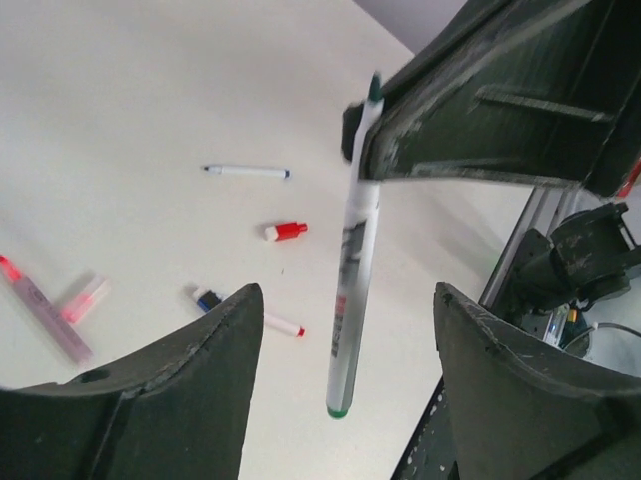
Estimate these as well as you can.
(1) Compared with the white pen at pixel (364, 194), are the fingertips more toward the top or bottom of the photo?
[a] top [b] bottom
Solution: b
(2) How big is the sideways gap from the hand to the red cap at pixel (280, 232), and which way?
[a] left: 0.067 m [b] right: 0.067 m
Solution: a
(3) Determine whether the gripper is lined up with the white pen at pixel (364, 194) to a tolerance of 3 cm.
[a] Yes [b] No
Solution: b
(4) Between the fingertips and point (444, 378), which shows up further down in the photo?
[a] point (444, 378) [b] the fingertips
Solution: a
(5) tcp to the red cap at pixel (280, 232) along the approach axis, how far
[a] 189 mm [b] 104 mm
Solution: a
